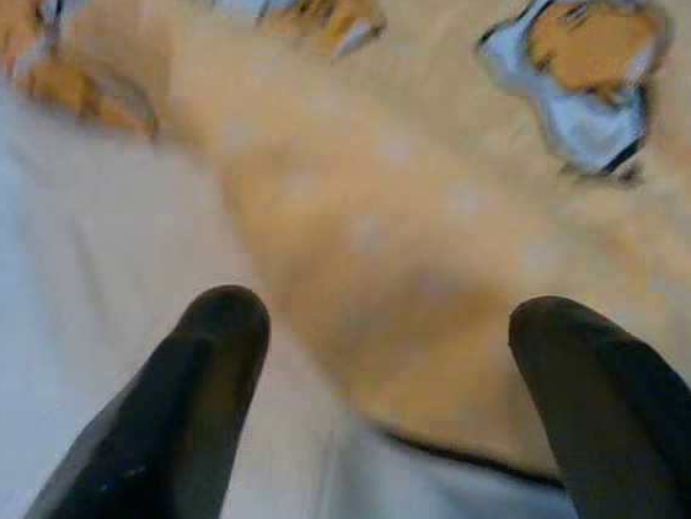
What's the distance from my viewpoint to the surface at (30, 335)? 0.231 m
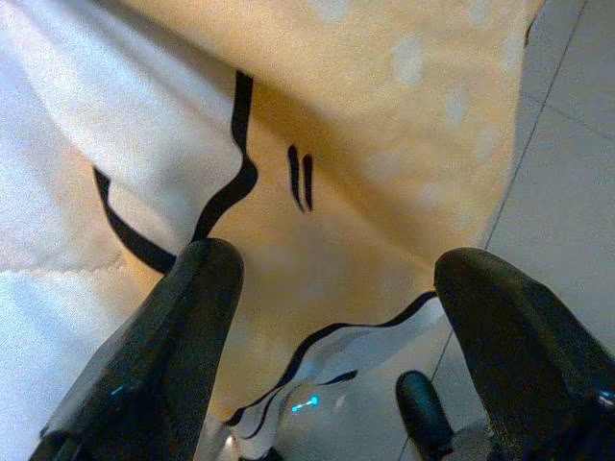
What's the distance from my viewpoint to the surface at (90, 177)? 0.086 m
